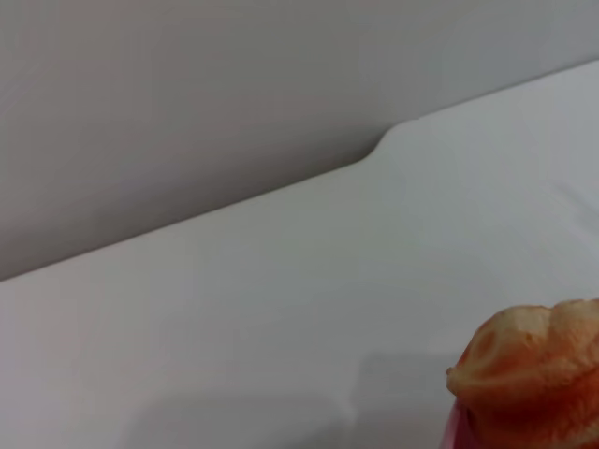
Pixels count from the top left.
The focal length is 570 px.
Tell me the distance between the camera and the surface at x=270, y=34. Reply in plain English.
Roughly 331 millimeters from the viewpoint.
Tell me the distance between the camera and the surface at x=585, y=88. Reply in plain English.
Roughly 512 millimeters from the viewpoint.
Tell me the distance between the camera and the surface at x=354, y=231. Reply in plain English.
Roughly 383 millimeters from the viewpoint.
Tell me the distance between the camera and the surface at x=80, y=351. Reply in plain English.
Roughly 312 millimeters from the viewpoint.
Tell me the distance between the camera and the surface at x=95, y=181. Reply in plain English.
Roughly 346 millimeters from the viewpoint.
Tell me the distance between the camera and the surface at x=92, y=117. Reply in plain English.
Roughly 313 millimeters from the viewpoint.
